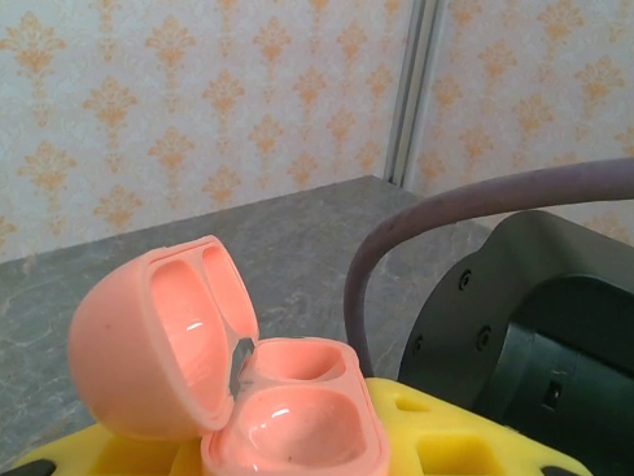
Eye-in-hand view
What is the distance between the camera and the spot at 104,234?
About 0.593 meters from the camera.

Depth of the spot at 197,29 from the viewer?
It's 0.566 meters away.

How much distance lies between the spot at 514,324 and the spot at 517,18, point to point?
~0.699 meters

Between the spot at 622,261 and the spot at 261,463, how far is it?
The distance is about 0.106 meters.

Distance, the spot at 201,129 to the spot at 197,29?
Roughly 0.118 meters.

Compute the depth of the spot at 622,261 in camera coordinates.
0.127 meters from the camera.

